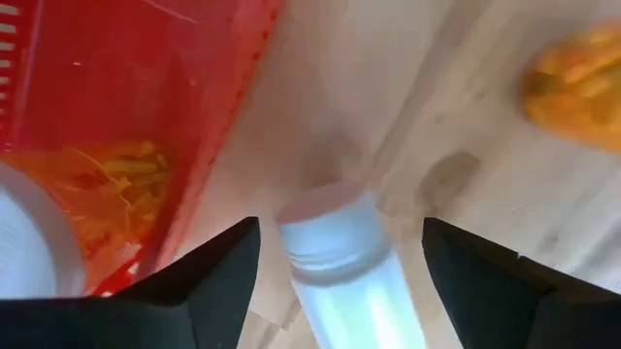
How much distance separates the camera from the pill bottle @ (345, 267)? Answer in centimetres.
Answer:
The pill bottle @ (345, 267) sits about 10.1 centimetres away.
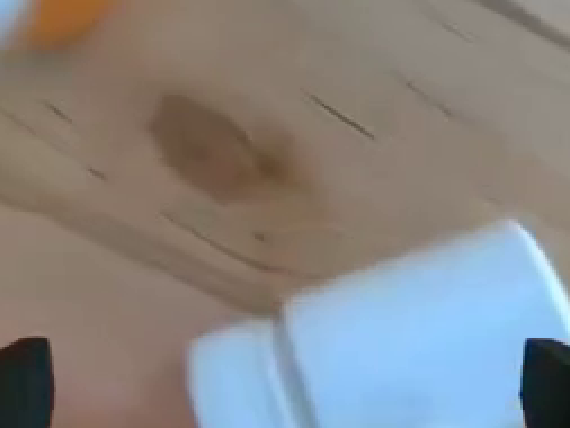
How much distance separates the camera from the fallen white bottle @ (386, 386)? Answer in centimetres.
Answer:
The fallen white bottle @ (386, 386) sits about 13.4 centimetres away.
